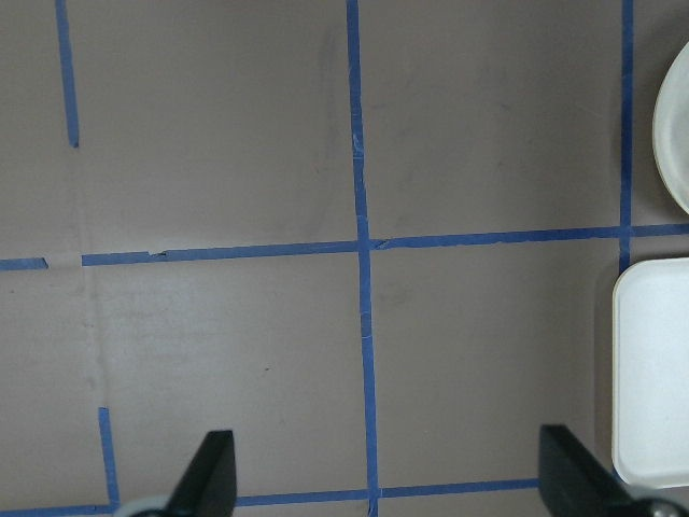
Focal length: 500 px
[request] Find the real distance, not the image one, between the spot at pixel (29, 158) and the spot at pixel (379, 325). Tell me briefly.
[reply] Just about 34.3 centimeters.
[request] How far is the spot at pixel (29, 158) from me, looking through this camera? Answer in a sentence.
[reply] The spot at pixel (29, 158) sits about 43.5 centimeters away.
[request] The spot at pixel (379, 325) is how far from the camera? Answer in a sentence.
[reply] I'd say 46.4 centimeters.
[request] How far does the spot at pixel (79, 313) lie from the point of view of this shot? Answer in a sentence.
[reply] The spot at pixel (79, 313) sits about 45.5 centimeters away.
